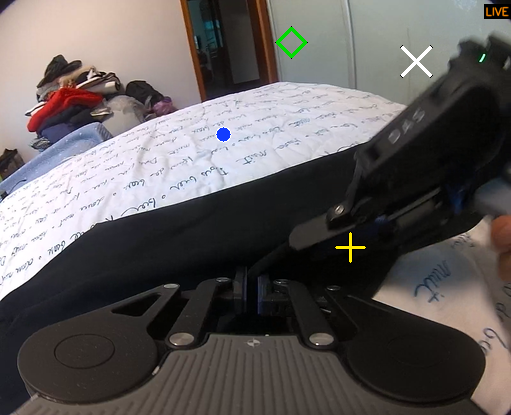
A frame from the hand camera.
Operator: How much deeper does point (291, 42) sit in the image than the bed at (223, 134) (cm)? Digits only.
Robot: 73.2
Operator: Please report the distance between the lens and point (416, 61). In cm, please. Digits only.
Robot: 51.9
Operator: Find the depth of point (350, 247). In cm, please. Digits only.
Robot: 12.0
